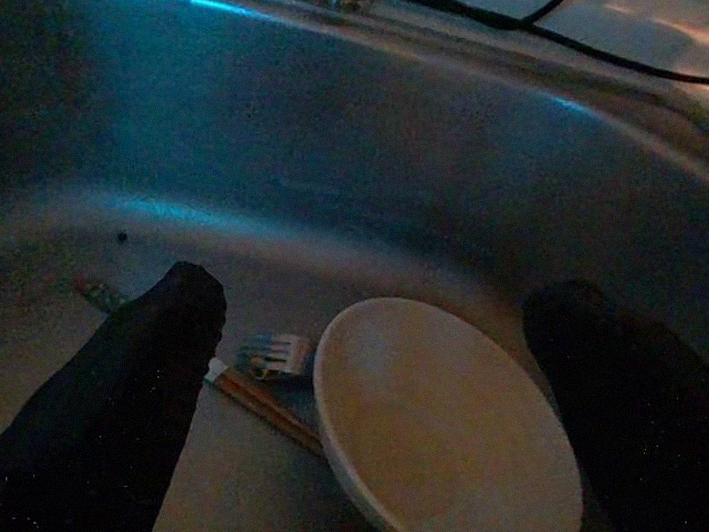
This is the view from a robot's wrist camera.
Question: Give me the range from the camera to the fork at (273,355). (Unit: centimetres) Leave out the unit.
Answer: 30

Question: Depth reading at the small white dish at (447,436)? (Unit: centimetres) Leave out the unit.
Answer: 29

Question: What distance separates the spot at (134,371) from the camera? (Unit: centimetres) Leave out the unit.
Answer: 7

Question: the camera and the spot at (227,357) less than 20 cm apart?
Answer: no

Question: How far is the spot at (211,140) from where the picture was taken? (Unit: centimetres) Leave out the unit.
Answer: 31

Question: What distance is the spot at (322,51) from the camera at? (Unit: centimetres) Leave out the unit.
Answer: 28

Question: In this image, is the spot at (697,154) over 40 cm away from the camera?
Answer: no

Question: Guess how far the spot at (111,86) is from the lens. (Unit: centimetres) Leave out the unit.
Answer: 29

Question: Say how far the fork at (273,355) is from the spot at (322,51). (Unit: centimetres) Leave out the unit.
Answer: 19

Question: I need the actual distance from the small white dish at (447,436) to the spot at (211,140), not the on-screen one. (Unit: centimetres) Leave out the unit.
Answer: 24

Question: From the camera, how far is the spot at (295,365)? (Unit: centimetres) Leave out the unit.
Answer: 30

